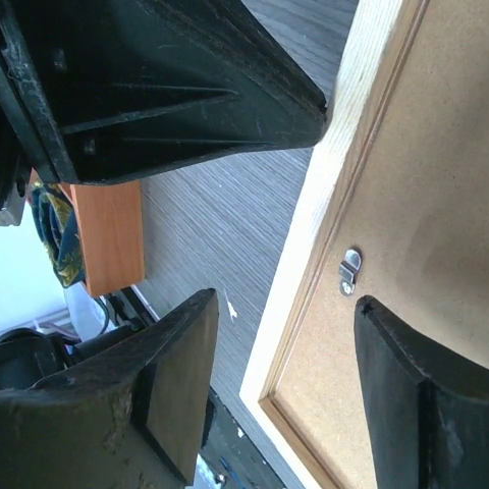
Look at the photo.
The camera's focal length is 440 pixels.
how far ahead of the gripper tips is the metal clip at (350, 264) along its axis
Roughly 3 cm.
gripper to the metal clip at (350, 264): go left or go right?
Right.
